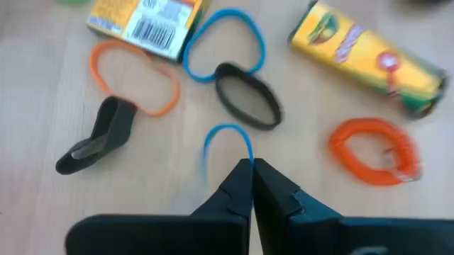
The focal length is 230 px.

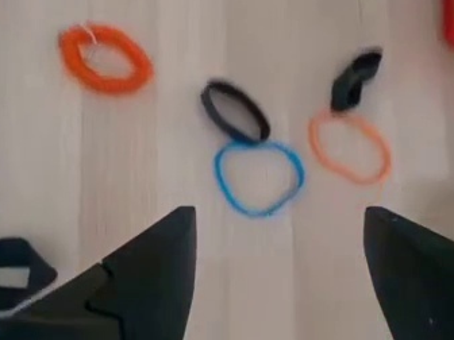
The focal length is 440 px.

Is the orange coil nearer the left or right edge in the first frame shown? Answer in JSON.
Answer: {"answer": "right"}
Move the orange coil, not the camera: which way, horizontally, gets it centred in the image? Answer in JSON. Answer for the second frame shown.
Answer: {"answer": "left"}
